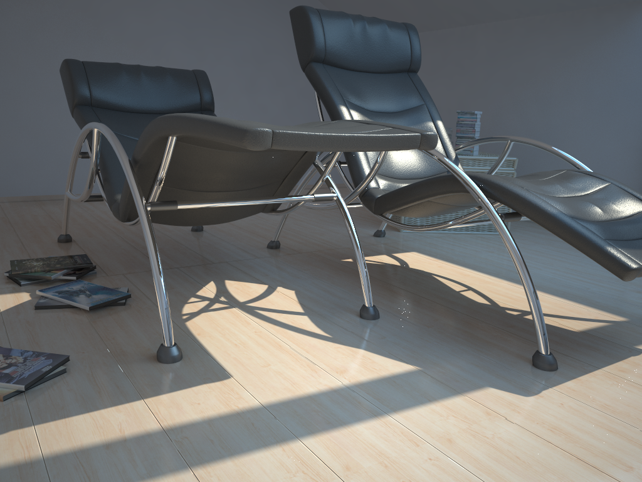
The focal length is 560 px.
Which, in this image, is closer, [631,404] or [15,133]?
[631,404]

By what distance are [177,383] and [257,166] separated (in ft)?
2.83

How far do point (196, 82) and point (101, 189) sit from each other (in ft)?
2.91

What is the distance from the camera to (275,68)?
522cm

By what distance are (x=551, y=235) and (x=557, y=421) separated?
2626 mm

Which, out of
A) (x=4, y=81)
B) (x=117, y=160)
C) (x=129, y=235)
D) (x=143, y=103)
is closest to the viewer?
(x=117, y=160)

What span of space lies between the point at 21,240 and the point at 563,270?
114 inches

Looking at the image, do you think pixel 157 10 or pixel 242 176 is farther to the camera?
pixel 157 10

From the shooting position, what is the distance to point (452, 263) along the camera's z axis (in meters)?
2.90

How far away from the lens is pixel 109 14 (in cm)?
434

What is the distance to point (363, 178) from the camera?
2458 mm

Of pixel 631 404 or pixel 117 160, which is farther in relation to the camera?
pixel 117 160

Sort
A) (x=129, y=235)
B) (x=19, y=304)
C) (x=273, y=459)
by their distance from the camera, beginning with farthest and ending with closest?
(x=129, y=235) → (x=19, y=304) → (x=273, y=459)

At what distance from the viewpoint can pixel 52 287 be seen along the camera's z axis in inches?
85.9

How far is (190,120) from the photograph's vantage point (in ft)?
4.88

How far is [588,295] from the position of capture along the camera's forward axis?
8.05ft

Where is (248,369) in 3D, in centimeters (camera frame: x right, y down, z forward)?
(-21, 37, 161)

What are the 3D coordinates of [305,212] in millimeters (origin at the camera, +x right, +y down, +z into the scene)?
(-123, -220, 4286)

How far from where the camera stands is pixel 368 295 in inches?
81.2

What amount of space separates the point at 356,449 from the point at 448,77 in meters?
4.17

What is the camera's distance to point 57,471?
1.13 metres

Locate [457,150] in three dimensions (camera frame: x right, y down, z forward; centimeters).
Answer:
(71, -47, 291)

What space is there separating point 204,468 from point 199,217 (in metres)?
1.28
